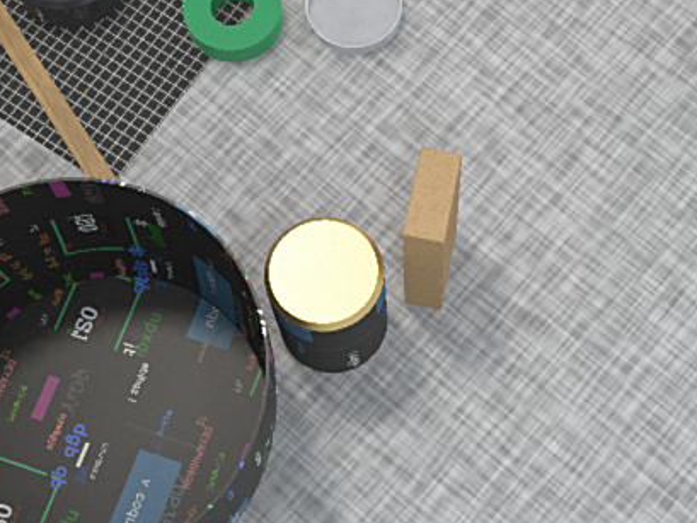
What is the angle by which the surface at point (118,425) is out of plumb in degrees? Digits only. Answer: 90
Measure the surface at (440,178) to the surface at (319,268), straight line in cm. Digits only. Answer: 9.3
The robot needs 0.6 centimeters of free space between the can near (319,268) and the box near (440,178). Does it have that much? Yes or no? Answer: Yes.
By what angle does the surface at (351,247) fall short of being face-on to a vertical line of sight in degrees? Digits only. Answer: 0
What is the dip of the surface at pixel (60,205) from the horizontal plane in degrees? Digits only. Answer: 88
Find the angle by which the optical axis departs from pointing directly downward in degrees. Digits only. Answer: 19
